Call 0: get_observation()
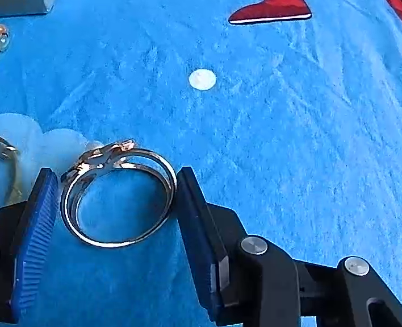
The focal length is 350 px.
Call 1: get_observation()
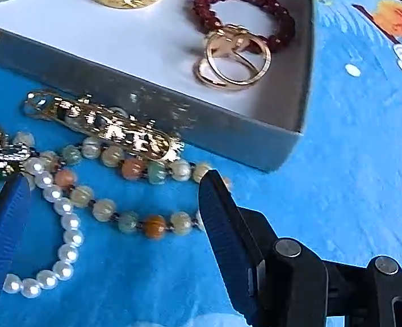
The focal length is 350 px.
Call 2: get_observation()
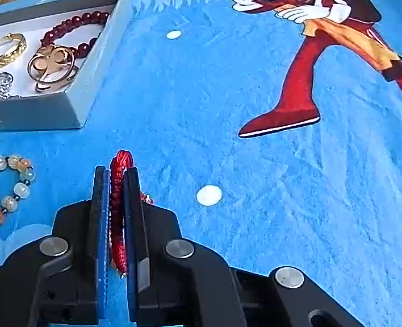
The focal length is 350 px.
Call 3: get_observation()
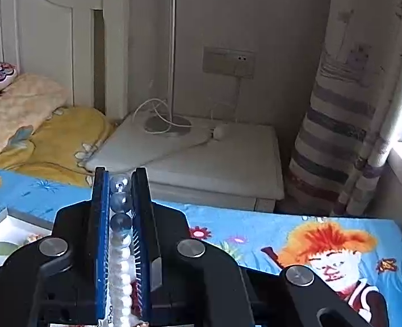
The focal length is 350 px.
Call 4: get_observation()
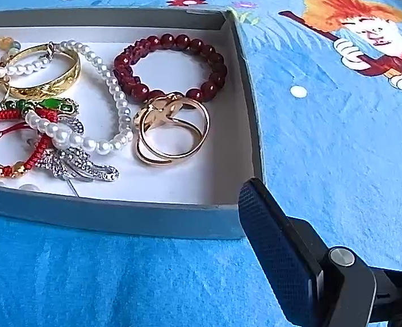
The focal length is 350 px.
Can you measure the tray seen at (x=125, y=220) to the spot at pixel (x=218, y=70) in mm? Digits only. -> 130
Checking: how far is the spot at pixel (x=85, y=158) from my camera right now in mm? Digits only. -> 179
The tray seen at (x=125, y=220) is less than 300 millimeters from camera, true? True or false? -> true
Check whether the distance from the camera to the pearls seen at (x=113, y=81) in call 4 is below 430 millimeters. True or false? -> true
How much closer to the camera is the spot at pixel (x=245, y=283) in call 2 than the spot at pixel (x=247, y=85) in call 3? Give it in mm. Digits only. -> 1080
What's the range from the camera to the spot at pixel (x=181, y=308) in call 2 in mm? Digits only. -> 73
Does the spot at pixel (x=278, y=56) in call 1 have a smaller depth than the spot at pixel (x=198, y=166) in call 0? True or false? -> false
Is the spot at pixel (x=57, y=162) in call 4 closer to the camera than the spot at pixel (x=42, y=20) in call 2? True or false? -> true
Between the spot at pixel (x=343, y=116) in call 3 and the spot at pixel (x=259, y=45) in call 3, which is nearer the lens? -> spot at pixel (x=343, y=116) in call 3
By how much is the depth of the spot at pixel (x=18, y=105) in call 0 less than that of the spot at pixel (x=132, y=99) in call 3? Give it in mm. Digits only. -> 1071
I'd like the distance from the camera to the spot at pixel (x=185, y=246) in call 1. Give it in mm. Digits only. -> 147
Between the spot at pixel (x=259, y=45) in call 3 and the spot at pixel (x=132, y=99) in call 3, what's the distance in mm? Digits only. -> 482
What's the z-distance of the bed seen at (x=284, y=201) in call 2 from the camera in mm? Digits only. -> 173
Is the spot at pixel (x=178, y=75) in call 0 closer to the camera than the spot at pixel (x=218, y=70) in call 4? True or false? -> true
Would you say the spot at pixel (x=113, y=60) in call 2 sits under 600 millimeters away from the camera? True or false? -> true
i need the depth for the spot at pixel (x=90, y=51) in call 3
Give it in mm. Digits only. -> 1128
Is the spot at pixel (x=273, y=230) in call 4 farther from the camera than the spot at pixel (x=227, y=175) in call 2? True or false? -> false
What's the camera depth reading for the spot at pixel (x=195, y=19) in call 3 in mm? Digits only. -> 1072
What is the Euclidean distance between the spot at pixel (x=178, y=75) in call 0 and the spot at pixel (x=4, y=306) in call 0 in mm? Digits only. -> 126
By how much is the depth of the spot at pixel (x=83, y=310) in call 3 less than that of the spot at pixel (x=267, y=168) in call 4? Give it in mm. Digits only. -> 132
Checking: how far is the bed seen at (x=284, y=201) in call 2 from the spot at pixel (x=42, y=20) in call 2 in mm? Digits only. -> 321
